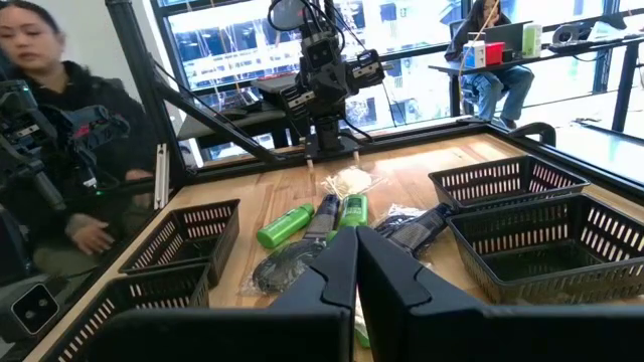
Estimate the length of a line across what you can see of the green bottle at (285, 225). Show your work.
True size ≈ 9.8 cm
Opposite edges: (261, 243), (313, 207)
Apparent size = √((313 − 261)² + (243 − 207)²) = 63 px
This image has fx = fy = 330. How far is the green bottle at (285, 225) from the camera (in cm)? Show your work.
Distance = focal length × true size / apparent size = 330 × 9.8 / 63 = 51.3 cm
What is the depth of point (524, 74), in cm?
268.2
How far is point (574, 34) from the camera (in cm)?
232.6
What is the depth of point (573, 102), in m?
3.446
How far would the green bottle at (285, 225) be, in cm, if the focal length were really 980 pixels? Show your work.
Distance = focal length × true size / apparent size = 980 × 9.8 / 63 = 152.4 cm
